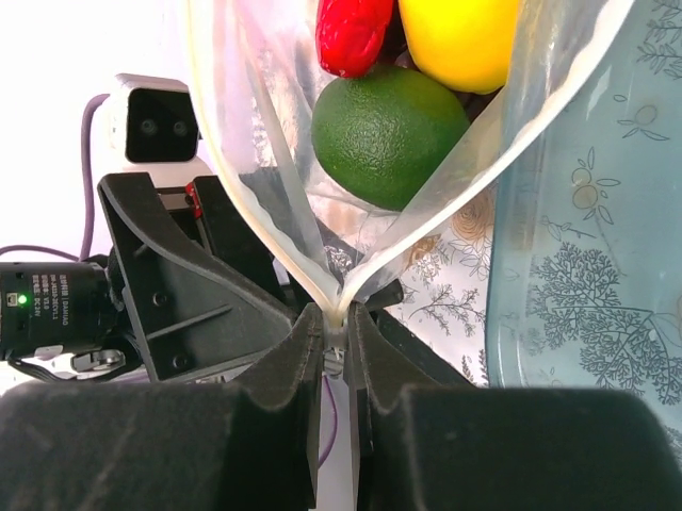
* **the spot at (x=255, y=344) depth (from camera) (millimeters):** 161
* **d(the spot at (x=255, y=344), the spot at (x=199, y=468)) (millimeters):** 134
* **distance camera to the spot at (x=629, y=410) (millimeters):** 34
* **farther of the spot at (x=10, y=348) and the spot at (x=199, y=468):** spot at (x=10, y=348)
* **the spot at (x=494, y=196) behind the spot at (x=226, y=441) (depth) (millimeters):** 220
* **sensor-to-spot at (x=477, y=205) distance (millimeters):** 265
